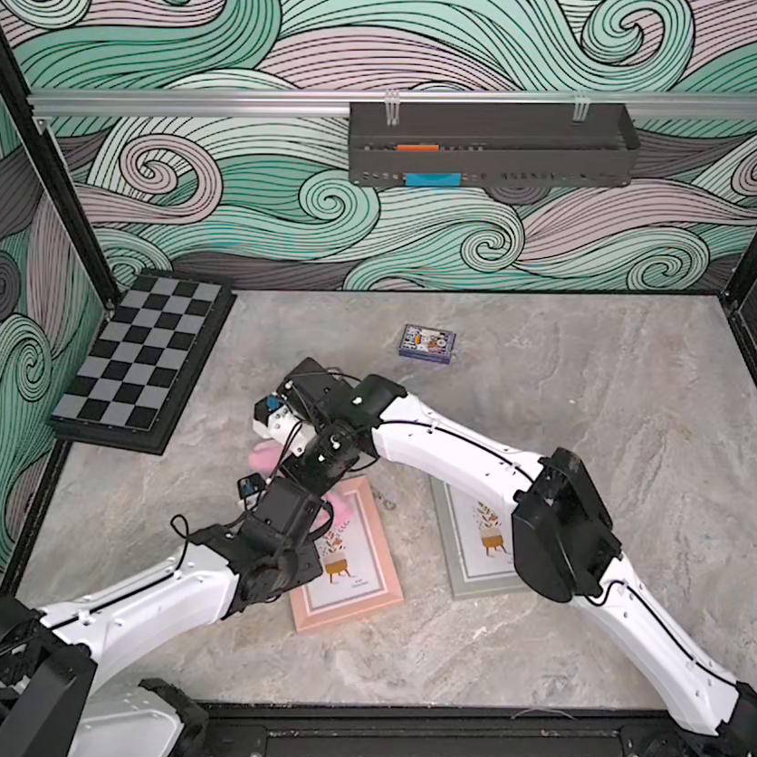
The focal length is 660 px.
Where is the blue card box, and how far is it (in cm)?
(418, 343), 114.0 cm
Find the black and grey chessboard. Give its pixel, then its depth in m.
(130, 391), 1.046 m
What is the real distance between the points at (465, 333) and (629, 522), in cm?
41.6
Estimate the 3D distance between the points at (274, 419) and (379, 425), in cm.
22.2
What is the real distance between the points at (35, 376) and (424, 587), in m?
0.681
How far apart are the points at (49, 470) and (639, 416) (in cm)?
95.7
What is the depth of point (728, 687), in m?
0.650
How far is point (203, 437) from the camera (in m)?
1.039
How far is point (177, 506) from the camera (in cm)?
96.1
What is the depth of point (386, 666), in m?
0.820
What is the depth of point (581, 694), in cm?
80.1
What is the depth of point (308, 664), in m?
0.824
